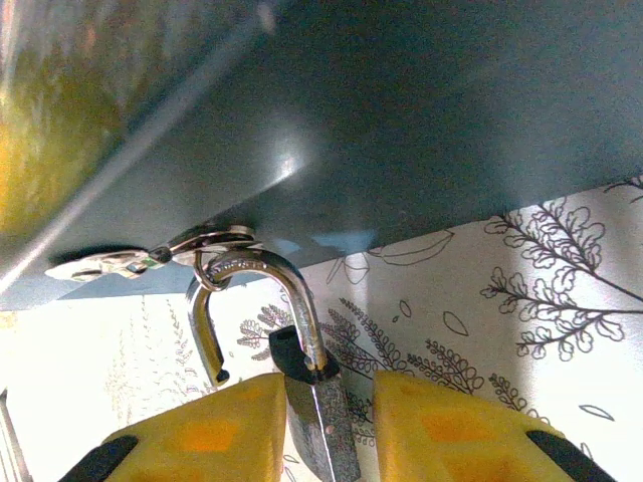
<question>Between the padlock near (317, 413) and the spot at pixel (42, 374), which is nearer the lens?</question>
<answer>The padlock near (317, 413)</answer>
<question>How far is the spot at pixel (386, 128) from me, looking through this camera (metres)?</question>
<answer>Roughly 0.047 m</answer>
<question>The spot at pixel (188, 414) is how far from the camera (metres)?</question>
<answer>Roughly 0.071 m</answer>
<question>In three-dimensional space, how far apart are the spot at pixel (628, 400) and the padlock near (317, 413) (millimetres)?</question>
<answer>Roughly 61 mm</answer>
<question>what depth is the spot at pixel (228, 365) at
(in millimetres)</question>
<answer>Roughly 150 mm</answer>
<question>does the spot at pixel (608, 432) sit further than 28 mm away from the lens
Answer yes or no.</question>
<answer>Yes</answer>
